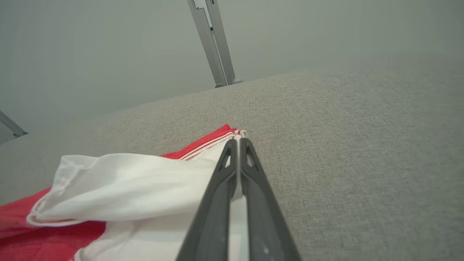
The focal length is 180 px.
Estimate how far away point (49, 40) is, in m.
0.53
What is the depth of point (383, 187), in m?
0.13
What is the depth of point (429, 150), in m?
0.14
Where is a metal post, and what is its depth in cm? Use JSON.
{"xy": [212, 43], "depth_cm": 55.1}
